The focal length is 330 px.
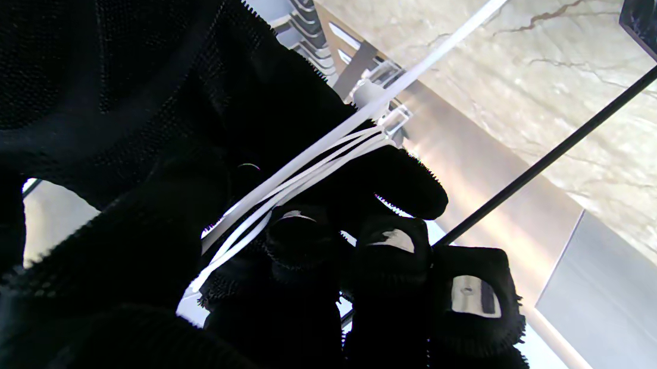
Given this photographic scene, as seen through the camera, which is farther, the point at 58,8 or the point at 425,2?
the point at 425,2

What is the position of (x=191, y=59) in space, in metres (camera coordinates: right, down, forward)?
(-0.045, -0.040, 0.105)

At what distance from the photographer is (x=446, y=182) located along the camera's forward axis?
0.510 m

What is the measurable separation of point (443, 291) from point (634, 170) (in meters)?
0.292

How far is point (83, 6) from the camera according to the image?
89 mm

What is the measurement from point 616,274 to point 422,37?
36.9 cm

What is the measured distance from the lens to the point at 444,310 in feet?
0.288

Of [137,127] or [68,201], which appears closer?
[137,127]

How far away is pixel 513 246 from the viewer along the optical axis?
1.470ft

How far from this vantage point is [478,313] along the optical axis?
0.284 ft

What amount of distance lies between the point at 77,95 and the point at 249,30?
0.185 ft

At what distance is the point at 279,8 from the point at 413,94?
46.3 cm

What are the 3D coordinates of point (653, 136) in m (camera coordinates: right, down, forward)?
(0.231, -0.033, 0.241)

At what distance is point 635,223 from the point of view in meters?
0.324

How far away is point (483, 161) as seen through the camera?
490 millimetres

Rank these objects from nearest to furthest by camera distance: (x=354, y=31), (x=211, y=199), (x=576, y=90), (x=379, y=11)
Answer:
1. (x=211, y=199)
2. (x=576, y=90)
3. (x=379, y=11)
4. (x=354, y=31)

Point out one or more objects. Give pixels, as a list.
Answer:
- white earphone cable (299,177)

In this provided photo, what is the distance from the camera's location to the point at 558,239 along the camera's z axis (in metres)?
0.428
